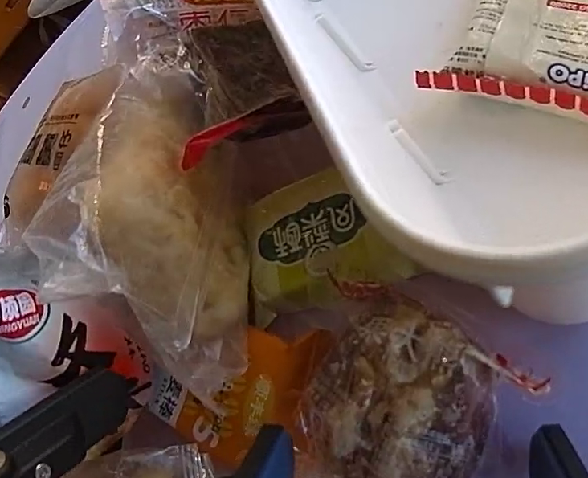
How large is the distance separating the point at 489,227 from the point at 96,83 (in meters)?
0.190

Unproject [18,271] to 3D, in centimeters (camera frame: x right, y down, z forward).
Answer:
(-7.0, 0.6, 11.0)

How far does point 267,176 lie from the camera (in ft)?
0.549

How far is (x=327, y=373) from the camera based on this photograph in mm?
122

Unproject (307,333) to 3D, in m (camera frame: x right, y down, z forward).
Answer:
(0.004, 0.027, 0.139)

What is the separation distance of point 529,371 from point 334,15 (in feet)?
0.538

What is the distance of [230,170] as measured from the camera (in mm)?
155

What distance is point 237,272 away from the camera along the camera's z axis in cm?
14.3

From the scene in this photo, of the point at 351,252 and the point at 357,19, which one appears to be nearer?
the point at 351,252

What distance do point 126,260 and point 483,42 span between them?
11.6 centimetres

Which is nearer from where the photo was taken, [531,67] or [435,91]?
[531,67]

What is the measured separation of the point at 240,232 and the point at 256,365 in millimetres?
41

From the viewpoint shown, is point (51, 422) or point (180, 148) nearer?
point (51, 422)

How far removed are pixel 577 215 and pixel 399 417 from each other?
0.073 meters

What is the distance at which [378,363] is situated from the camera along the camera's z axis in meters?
0.109

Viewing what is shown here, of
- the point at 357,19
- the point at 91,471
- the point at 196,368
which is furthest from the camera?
the point at 357,19

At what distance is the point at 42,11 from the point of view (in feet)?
1.334

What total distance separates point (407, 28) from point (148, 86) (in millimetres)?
98

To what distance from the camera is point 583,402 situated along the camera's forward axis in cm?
10.6

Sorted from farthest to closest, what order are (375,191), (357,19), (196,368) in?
(357,19)
(196,368)
(375,191)

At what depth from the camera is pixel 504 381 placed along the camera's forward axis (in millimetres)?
119

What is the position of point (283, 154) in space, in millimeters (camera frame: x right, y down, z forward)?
(-4, -29, 168)

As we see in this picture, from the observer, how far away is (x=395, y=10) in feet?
0.600
